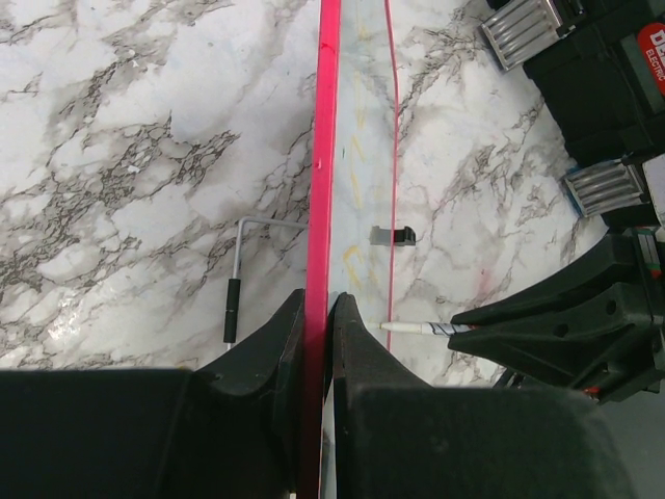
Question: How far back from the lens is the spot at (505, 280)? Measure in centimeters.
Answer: Roughly 48 cm.

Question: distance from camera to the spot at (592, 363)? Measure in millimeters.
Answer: 232 mm from the camera.

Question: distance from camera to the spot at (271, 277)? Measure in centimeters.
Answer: 36 cm, roughly.

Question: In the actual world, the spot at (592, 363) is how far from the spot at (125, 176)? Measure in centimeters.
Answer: 35 cm

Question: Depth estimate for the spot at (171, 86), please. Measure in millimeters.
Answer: 335 mm from the camera.

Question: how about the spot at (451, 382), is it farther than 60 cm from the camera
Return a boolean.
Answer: false

